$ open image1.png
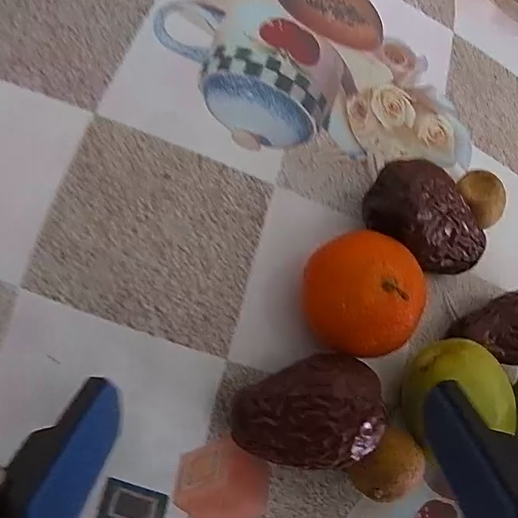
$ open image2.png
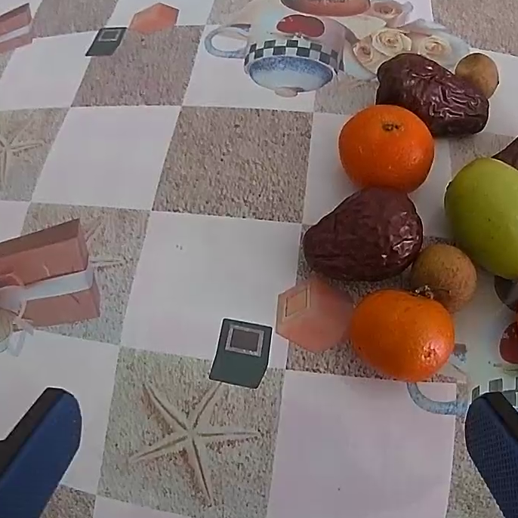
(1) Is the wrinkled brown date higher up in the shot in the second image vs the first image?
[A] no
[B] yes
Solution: B
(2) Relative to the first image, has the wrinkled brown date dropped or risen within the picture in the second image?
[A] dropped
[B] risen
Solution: B
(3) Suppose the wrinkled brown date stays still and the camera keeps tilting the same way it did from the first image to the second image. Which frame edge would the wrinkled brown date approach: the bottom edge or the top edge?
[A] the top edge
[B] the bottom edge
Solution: A
